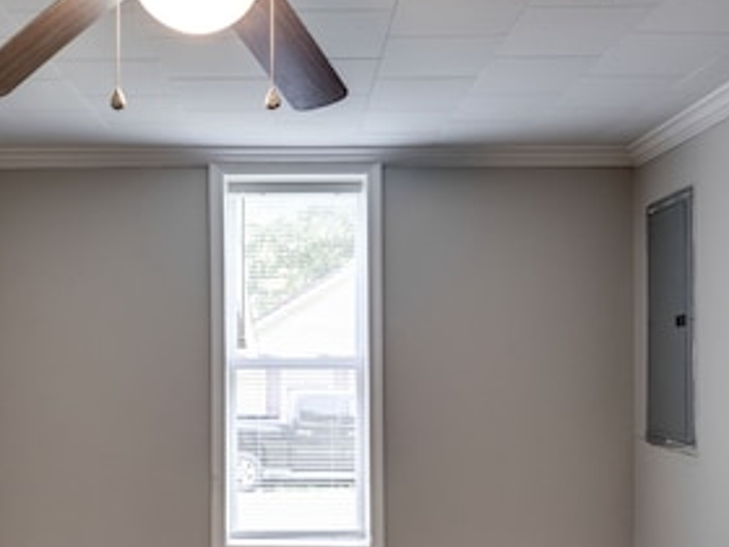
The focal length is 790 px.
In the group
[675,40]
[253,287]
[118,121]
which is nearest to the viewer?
[675,40]

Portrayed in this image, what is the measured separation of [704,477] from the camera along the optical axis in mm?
2967

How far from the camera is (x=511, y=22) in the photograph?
7.56 feet

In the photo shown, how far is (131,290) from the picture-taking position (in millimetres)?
3459

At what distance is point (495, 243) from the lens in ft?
11.9

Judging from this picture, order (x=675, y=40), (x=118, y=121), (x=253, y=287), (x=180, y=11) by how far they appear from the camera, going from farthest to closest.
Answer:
(x=253, y=287) → (x=118, y=121) → (x=675, y=40) → (x=180, y=11)

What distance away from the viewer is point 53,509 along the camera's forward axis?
330cm

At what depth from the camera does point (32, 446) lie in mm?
3326

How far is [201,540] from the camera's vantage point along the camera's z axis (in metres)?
3.35

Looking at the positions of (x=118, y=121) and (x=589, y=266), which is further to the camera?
(x=589, y=266)

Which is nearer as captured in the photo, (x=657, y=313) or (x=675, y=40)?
(x=675, y=40)

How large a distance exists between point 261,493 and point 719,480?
6.08ft

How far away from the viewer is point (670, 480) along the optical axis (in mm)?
3228

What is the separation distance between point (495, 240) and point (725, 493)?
1.40 m

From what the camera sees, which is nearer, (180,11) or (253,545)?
(180,11)

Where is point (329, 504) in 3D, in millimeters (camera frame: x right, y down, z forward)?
(-166, 1057, 3497)

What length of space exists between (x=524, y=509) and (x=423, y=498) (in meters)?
0.45

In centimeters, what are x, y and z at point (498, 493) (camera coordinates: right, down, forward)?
(59, 99, 349)

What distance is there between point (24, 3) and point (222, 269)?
1.61 m

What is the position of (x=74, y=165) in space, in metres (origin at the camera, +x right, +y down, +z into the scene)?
(-1.30, -0.47, 3.48)

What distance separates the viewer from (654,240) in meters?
3.49

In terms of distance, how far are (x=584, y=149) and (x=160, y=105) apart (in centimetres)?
186

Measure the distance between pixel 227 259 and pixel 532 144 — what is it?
1.42m
